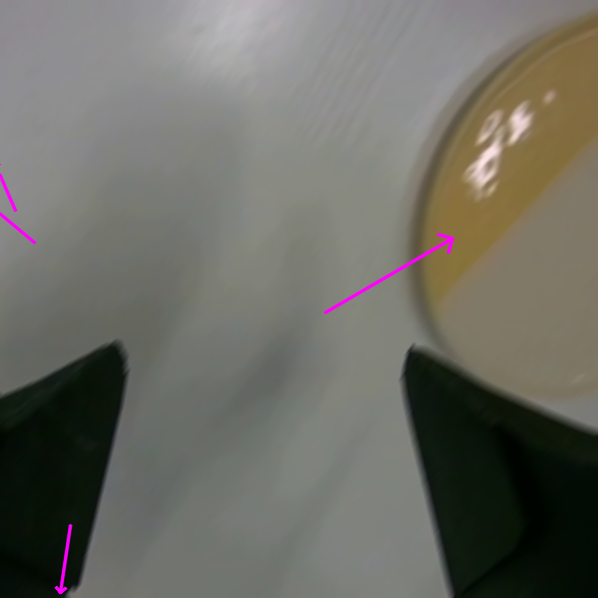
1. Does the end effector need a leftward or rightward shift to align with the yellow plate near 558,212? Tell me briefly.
Going by the photo, right.
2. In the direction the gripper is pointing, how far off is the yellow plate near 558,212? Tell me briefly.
Around 115 mm to go.
